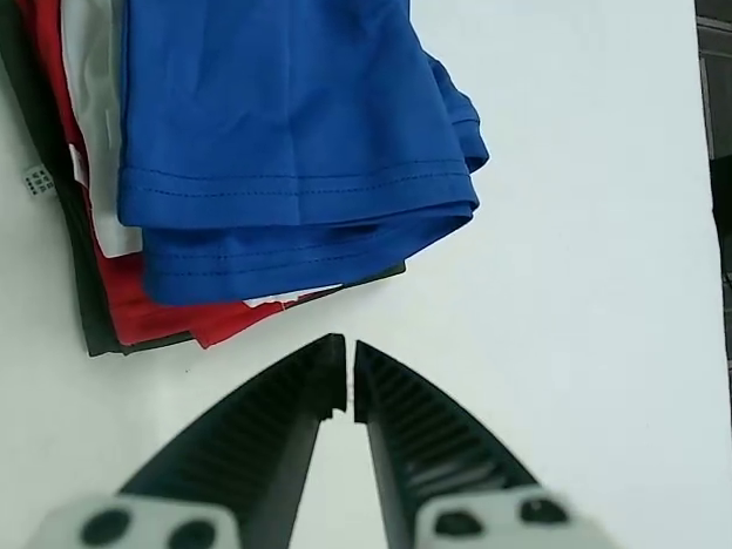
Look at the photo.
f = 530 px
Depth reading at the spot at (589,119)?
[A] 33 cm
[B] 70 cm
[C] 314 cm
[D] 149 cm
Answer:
A
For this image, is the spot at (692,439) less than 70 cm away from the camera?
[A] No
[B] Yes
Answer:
B
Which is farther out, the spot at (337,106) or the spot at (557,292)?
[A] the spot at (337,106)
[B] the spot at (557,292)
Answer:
B
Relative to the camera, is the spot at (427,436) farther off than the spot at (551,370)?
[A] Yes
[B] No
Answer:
B
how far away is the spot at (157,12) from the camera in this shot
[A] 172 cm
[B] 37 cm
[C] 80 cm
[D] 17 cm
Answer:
D
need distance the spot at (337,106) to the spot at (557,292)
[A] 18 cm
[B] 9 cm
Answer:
A
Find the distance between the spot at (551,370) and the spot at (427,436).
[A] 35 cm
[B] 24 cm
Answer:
B
